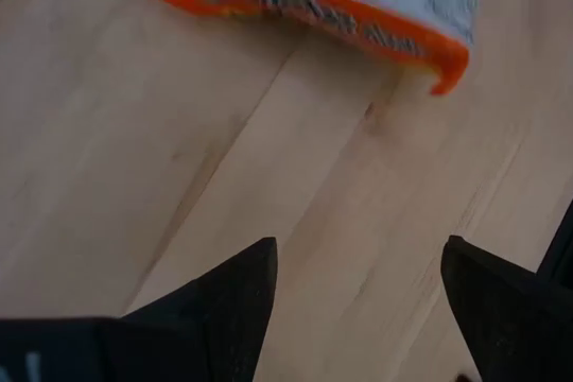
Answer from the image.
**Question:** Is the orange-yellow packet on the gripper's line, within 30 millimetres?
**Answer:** No

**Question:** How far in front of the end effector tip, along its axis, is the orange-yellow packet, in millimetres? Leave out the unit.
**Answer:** 54

